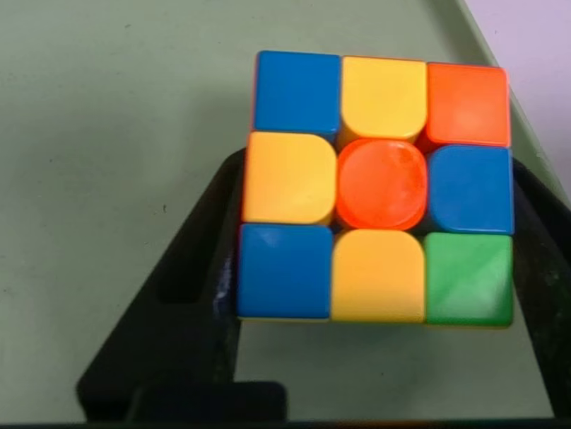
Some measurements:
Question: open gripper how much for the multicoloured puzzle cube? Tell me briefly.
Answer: The multicoloured puzzle cube is roughly 5.9 centimeters across.

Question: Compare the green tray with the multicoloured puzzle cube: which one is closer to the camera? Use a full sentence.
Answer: Depth-wise, of the green tray and the multicoloured puzzle cube, the nearer is the multicoloured puzzle cube.

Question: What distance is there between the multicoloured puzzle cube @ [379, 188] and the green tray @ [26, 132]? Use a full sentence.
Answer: In the real scene, the multicoloured puzzle cube and the green tray are separated by 11.8 centimeters, point to point.

